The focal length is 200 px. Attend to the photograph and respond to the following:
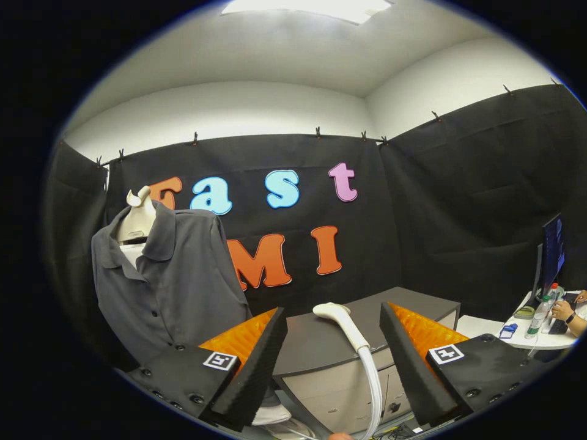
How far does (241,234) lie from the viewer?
1.023m

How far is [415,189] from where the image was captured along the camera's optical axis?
3.907ft

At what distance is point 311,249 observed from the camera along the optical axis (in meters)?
1.144

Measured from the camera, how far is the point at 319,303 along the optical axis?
3.589ft

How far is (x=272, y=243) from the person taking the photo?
3.494ft

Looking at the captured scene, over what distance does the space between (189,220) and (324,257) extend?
899 mm

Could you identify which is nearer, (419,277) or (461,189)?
(461,189)

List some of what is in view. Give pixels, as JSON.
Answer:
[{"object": "pale mannequin form", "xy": [138, 221]}, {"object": "dark monitor", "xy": [551, 253]}, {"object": "white counter", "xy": [488, 327]}, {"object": "plastic bottle", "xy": [539, 316]}, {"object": "dark grey collared shirt", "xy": [170, 287]}]

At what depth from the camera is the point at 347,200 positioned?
4.216 ft

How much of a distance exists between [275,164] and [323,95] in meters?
1.315

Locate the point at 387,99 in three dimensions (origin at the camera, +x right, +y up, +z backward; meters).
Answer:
(0.932, 1.527, -1.557)

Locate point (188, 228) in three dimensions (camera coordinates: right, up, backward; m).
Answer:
(-0.249, -0.020, -0.414)

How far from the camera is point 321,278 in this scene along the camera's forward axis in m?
1.131

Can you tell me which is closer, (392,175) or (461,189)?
(461,189)

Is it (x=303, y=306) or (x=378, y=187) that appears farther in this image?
(x=378, y=187)

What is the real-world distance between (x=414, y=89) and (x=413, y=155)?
97.6cm

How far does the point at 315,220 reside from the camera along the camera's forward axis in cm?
119.1

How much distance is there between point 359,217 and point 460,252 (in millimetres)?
743
